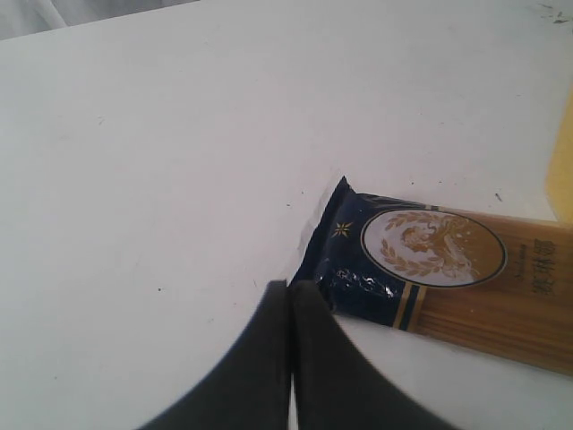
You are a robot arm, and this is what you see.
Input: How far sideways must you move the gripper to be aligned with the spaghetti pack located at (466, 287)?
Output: Right by 0.087 meters
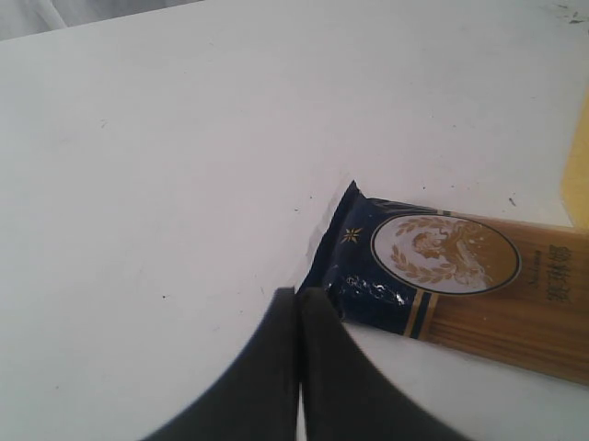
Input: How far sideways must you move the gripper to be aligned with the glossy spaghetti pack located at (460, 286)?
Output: Right by 0.080 meters
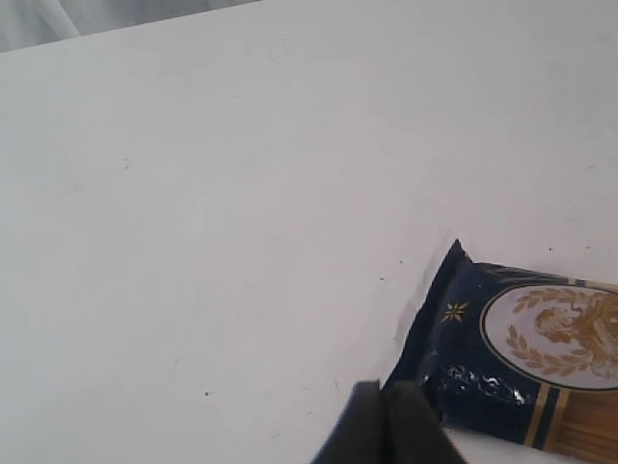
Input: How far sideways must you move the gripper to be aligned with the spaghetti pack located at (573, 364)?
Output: Right by 0.072 meters
